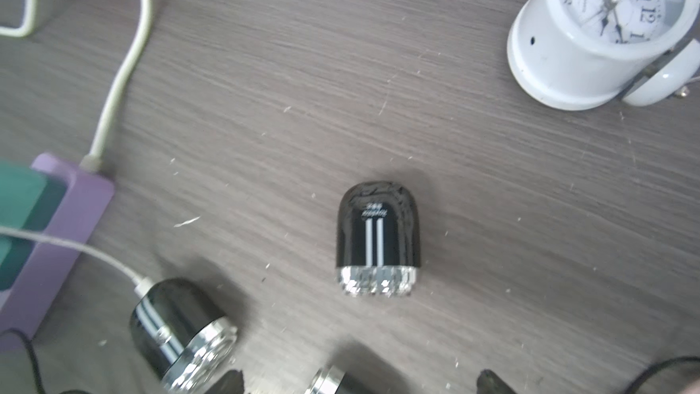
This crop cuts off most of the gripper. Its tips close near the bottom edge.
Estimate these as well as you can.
Q: Move the end effector until it points at the alarm clock — how far in each direction, sideways and vertical? I need it in meters. Tell me briefly.
A: Correction is 0.125 meters right and 0.107 meters up.
Q: How far is the alarm clock in front of your fingers, counting only the gripper's forward direction? I need it in meters. Tell me briefly.
A: Close to 0.114 meters.
